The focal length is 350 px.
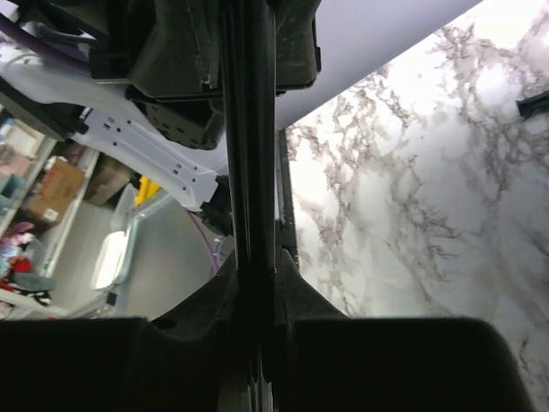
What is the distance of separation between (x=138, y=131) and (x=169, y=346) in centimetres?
46.6

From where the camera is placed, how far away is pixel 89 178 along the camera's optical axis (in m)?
2.517

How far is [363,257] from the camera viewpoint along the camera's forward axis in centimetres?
48.5

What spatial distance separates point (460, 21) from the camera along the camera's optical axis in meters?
0.593

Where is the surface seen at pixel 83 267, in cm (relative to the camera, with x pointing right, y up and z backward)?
(-128.5, -41.0, -233.8)

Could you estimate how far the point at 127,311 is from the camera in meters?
0.812

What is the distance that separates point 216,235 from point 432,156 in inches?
17.32

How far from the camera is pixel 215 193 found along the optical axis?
53.5 centimetres

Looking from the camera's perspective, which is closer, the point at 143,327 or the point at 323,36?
the point at 143,327

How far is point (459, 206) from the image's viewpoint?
433mm

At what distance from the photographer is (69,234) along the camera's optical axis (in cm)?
236.9

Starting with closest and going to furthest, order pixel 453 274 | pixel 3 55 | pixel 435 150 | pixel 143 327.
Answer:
pixel 143 327 → pixel 3 55 → pixel 453 274 → pixel 435 150

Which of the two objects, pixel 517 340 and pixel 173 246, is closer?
pixel 517 340

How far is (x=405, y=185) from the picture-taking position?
499 millimetres

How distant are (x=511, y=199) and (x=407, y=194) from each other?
12.6 centimetres

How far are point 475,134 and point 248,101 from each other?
1.591ft

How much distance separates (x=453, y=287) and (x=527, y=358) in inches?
3.69

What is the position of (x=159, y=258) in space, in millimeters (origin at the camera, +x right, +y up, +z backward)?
(-275, -125, -839)

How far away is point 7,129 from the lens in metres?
2.146

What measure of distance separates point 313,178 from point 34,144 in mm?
2318

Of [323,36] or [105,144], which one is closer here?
[105,144]

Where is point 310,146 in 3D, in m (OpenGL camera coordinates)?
(0.070, 0.115, -0.684)

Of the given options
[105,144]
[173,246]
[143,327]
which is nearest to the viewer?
[143,327]
